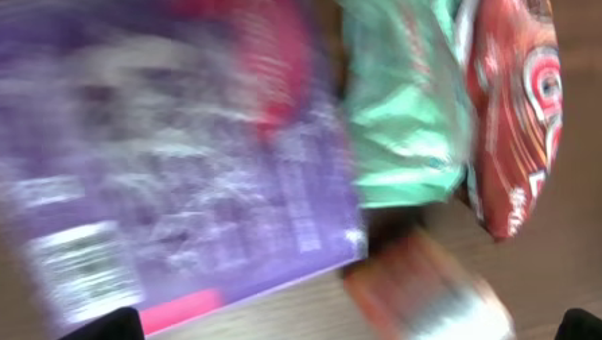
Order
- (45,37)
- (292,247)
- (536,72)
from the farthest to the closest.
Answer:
1. (536,72)
2. (292,247)
3. (45,37)

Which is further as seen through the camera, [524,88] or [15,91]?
[524,88]

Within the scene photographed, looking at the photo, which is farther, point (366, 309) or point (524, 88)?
point (366, 309)

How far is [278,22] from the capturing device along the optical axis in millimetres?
158

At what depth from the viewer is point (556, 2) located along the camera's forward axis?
0.239 meters

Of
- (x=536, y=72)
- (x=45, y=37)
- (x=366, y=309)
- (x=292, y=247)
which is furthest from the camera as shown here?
(x=366, y=309)

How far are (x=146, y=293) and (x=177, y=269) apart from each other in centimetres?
1.4

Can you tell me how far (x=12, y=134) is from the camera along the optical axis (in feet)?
0.481

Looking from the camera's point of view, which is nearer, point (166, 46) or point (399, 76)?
point (166, 46)

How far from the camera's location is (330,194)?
0.170 m

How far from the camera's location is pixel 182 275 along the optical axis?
16.2 centimetres

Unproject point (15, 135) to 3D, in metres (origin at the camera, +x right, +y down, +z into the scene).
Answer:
(-0.089, -0.011, 0.147)

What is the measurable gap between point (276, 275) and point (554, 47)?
16.7 centimetres

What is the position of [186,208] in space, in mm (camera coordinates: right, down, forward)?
(-39, 13, 157)

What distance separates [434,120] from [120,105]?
0.122m

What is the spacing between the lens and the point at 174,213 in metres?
0.157

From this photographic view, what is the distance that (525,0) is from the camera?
0.651 feet

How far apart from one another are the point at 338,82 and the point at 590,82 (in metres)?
0.161

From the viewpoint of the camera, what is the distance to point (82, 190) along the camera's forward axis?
0.495 ft

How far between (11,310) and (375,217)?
6.92 inches

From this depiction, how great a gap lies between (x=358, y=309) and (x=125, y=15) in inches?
7.10

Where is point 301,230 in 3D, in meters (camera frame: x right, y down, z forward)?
(0.000, 0.023, 0.170)

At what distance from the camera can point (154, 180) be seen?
15.3cm
